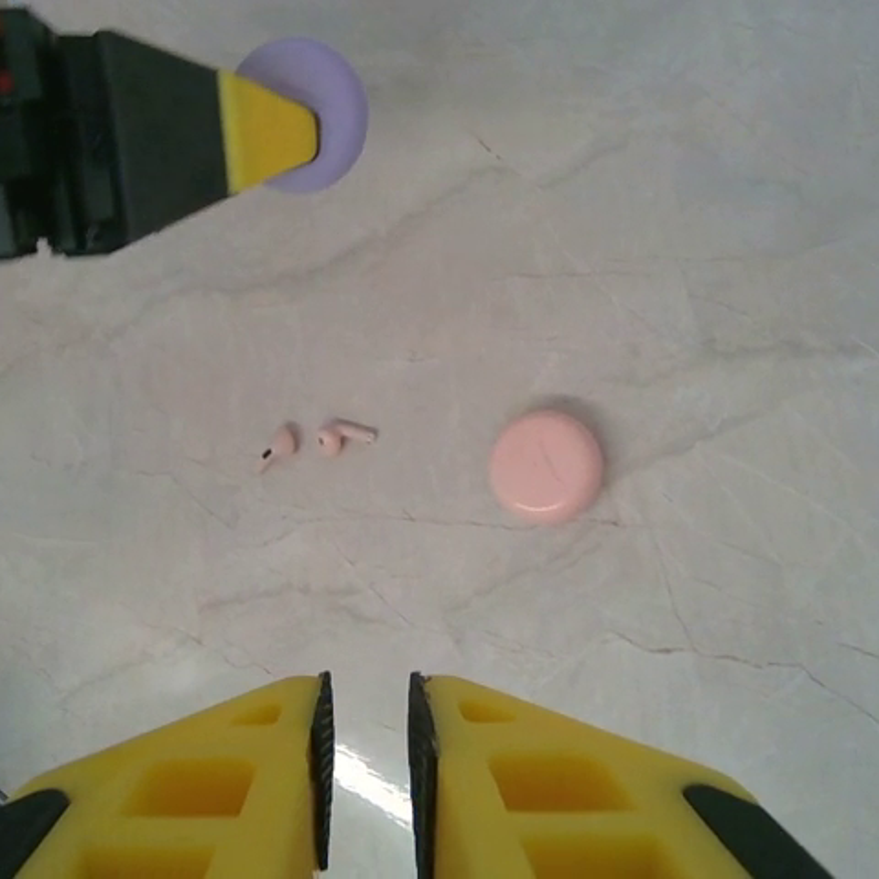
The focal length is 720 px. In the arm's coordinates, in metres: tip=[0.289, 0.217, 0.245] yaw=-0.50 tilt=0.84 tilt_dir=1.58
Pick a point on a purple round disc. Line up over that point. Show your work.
Purple round disc: pixel (299, 68)
Where the gripper would land: (642, 648)
Error right in the picture ≈ -0.066 m
Error up in the picture ≈ 0.190 m
Picture right, in the arm's axes = (cos(yaw), sin(yaw)) = (cos(-0.50), sin(-0.50)) = (0.878, -0.479)
Picture up, in the arm's axes = (-sin(yaw), cos(yaw)) = (0.479, 0.878)
Move = error right × picture right + error up × picture up = -0.066 × (0.878, -0.479) + 0.190 × (0.479, 0.878) = (0.033, 0.198) m
New position = tip + move = (0.289, 0.217) + (0.033, 0.198) = (0.322, 0.415) m
Length of the move = √(0.033² + 0.198²) = 0.201 m
Already lined up (within 0.02 m)? 0.201 ≥ 0.02, so no
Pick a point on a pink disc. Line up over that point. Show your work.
Pink disc: pixel (546, 456)
Where the gripper would land: (642, 648)
Error right in the picture ≈ -0.028 m
Error up in the picture ≈ 0.078 m
Picture right, in the arm's axes = (cos(yaw), sin(yaw)) = (cos(-0.50), sin(-0.50)) = (0.878, -0.479)
Picture up, in the arm's axes = (-sin(yaw), cos(yaw)) = (0.479, 0.878)
Move = error right × picture right + error up × picture up = -0.028 × (0.878, -0.479) + 0.078 × (0.479, 0.878) = (0.013, 0.082) m
New position = tip + move = (0.289, 0.217) + (0.013, 0.082) = (0.302, 0.299) m
Length of the move = √(0.013² + 0.082²) = 0.083 m
Already lined up (within 0.02 m)? 0.083 ≥ 0.02, so no
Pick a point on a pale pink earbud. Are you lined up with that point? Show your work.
Pale pink earbud: pixel (332, 438)
Where the gripper would land: (642, 648)
Error right in the picture ≈ -0.140 m
Error up in the picture ≈ 0.105 m
Picture right, in the arm's axes = (cos(yaw), sin(yaw)) = (cos(-0.50), sin(-0.50)) = (0.878, -0.479)
Picture up, in the arm's axes = (-sin(yaw), cos(yaw)) = (0.479, 0.878)
Move = error right × picture right + error up × picture up = -0.140 × (0.878, -0.479) + 0.105 × (0.479, 0.878) = (-0.073, 0.159) m
New position = tip + move = (0.289, 0.217) + (-0.073, 0.159) = (0.216, 0.376) m
Length of the move = √((-0.073)² + 0.159²) = 0.175 m
Lined up (within 0.02 m)? 0.175 ≥ 0.02, so no
